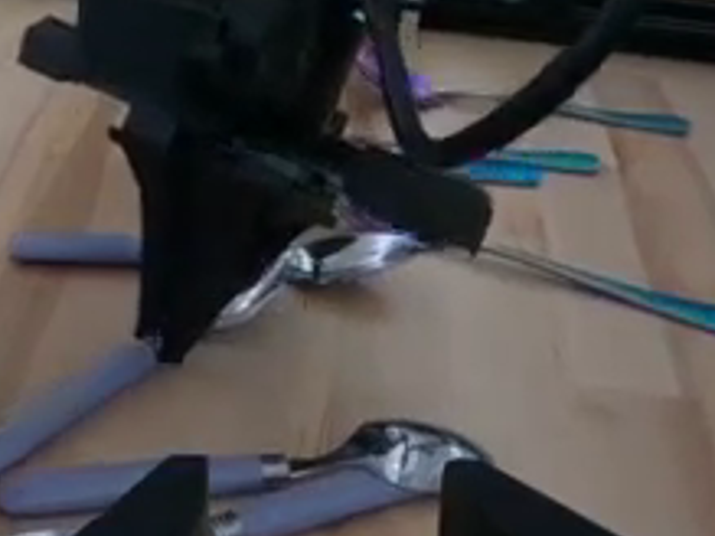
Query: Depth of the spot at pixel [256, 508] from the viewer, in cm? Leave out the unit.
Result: 32.7
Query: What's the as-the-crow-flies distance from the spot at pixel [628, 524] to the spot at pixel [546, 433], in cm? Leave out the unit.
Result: 4.6
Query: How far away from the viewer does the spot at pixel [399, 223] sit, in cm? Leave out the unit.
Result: 33.0
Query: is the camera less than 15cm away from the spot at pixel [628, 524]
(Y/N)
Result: N
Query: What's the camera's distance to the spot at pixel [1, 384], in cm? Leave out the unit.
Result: 36.7
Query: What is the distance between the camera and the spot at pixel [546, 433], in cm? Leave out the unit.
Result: 38.6
